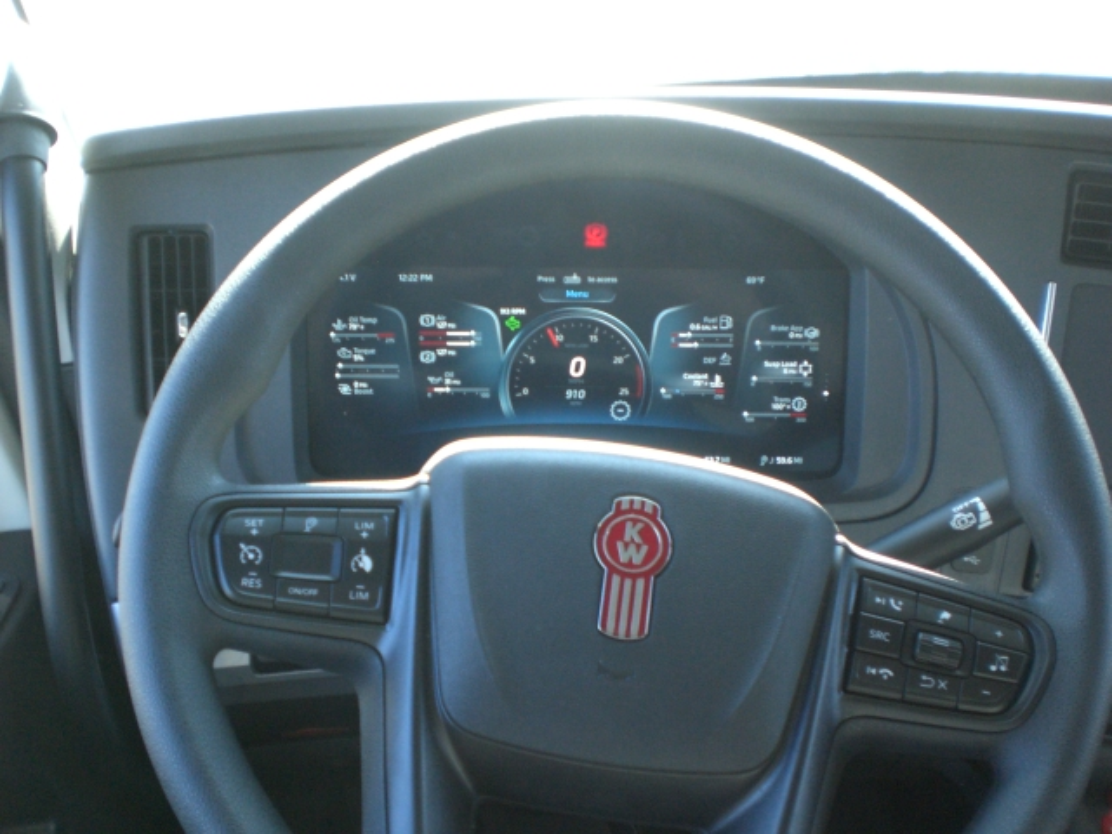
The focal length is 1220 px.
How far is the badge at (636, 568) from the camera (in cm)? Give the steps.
Edge pixels: (631, 495), (631, 641)
Actual size ~ 6.9 cm
Size in pixels = 641 - 495 = 146 px
Depth = focal length * actual size / size in pixels = 1220 * 6.9 / 146 = 57.7 cm
